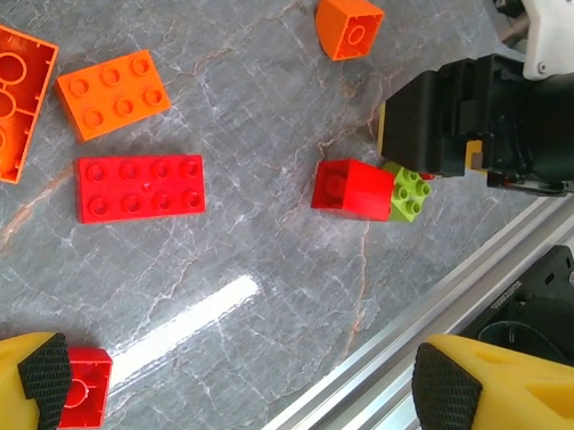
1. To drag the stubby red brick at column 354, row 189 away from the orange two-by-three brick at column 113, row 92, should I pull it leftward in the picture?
no
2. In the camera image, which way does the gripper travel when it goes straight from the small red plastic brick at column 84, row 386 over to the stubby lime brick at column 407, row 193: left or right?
right
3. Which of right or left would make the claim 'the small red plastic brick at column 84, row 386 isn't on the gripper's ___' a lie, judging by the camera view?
left
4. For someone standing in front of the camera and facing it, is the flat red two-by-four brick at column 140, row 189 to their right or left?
right
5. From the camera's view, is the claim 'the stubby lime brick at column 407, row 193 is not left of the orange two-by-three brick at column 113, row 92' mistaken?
no
